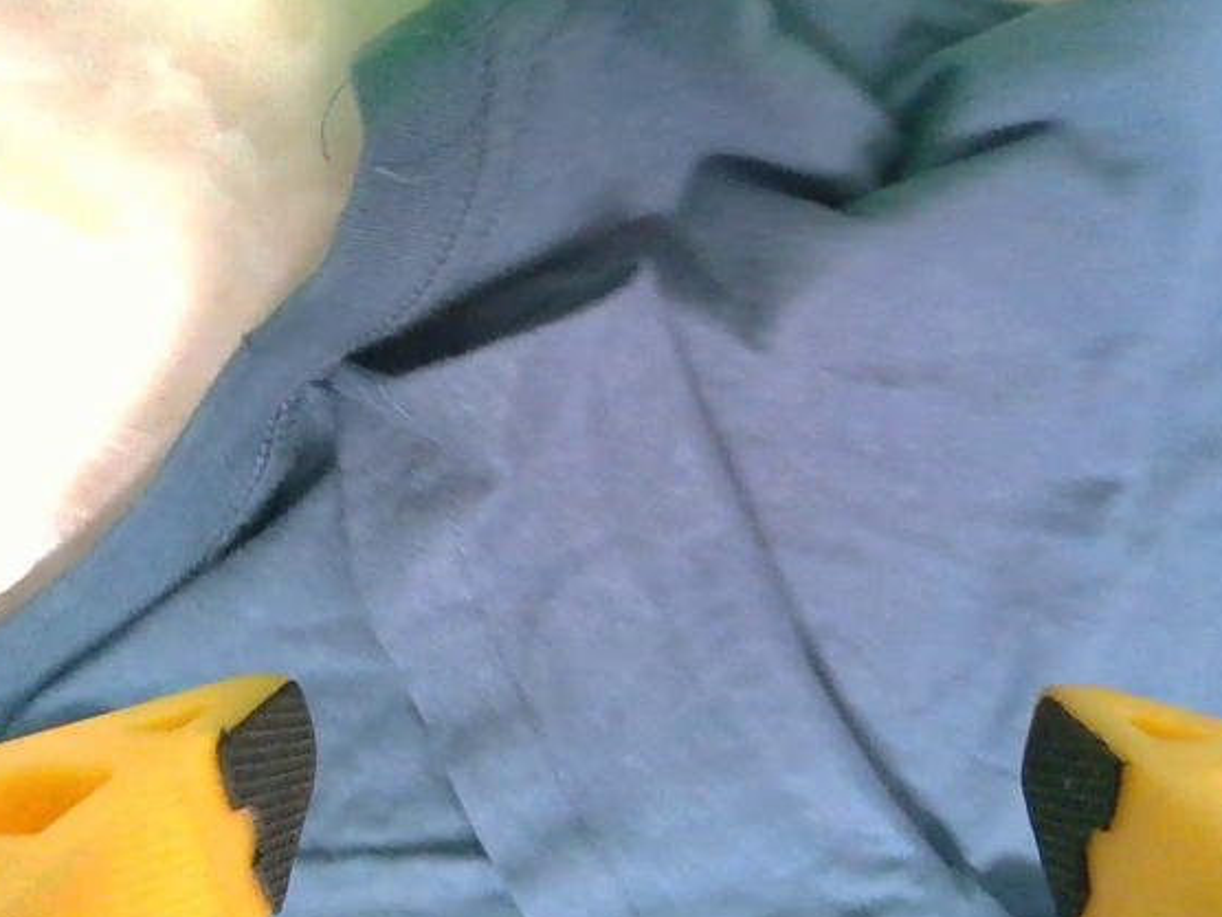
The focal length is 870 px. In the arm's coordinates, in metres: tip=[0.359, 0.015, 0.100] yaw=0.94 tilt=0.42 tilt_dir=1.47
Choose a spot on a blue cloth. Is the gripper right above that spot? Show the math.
Blue cloth: at (823, 348)
Spot straight below the gripper: (509, 482)
Offset right in the picture ≈ 0.069 m
Offset up in the picture ≈ 0.023 m
Picture right, in the arm's axes = (cos(yaw), sin(yaw)) = (cos(0.94), sin(0.94)) = (0.590, 0.808)
Picture up, in the arm's axes = (-sin(yaw), cos(yaw)) = (-0.808, 0.590)
Move = offset right · picture right + offset up · picture up = 0.069 · (0.590, 0.808) + 0.023 · (-0.808, 0.590) = (0.022, 0.069) m
Target = tip + move = (0.359, 0.015) + (0.022, 0.069) = (0.381, 0.084) m
Distance to move = √(0.022² + 0.069²) = 0.072 m
Lined up (within 0.02 m)? 0.072 ≥ 0.02, so no
